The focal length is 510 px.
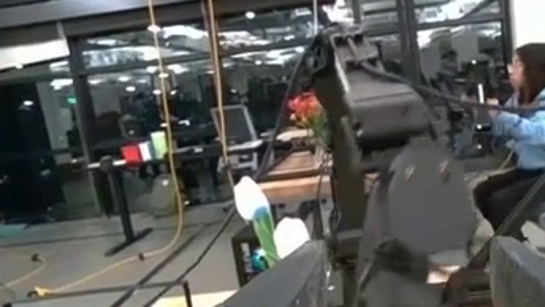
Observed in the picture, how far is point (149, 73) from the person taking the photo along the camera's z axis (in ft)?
16.71

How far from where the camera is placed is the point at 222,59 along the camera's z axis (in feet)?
16.19

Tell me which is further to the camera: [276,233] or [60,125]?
[60,125]

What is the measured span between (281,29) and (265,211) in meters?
4.43

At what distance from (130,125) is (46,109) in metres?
0.81

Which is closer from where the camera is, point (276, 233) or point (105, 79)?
point (276, 233)

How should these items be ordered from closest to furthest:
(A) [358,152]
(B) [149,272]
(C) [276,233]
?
(A) [358,152] < (C) [276,233] < (B) [149,272]

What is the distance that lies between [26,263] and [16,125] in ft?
4.70

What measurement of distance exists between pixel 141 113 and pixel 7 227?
172.8 cm

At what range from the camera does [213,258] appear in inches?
154.91

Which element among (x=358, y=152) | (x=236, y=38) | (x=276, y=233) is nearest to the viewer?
(x=358, y=152)

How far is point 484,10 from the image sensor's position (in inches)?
182.61

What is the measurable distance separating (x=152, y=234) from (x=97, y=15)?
6.863ft

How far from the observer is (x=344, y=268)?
412 millimetres

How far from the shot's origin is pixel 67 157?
5.32 meters

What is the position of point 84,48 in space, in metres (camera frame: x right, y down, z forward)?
(-1.699, -0.973, 5.177)

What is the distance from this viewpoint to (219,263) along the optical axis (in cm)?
379.8

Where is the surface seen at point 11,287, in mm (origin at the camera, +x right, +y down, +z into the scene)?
(-1839, 970, 4028)

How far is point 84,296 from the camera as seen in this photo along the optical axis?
11.972 ft

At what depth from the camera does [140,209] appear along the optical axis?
517.0 cm

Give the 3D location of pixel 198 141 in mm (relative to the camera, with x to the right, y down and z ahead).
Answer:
(-640, -104, 4876)

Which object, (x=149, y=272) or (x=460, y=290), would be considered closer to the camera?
(x=460, y=290)

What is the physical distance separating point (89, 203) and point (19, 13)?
1.84 meters
